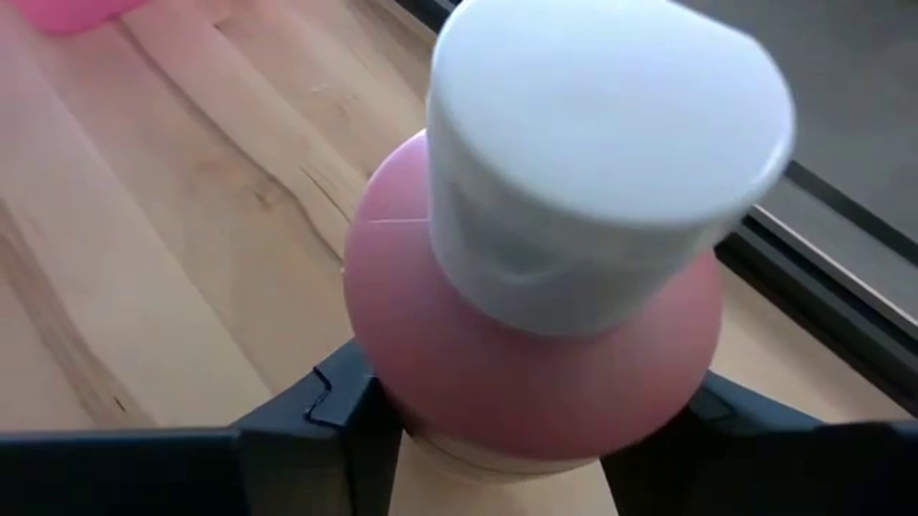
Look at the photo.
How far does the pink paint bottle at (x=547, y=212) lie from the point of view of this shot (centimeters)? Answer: Approximately 3.5 cm
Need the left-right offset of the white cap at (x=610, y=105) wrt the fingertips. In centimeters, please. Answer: 0.2 cm to the right
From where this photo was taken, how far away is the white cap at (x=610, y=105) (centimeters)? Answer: Approximately 3.7 cm
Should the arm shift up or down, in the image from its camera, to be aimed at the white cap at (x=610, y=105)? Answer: Up
